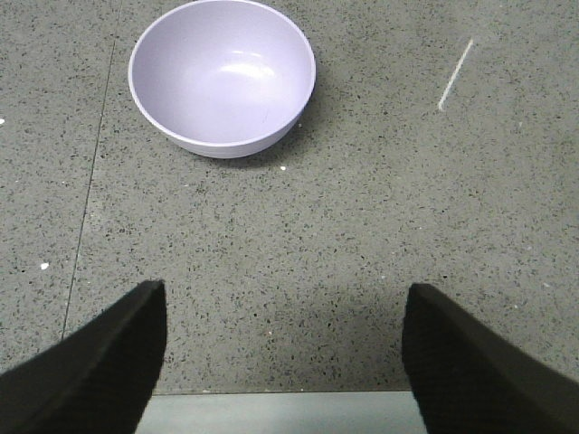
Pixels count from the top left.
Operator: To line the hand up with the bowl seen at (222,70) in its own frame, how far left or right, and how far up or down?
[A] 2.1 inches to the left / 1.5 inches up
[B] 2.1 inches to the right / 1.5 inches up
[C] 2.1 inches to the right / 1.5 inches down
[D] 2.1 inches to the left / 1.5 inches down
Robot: [A]
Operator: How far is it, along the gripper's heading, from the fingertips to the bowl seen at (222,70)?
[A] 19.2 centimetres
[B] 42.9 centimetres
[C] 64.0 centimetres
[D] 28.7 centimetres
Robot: [D]
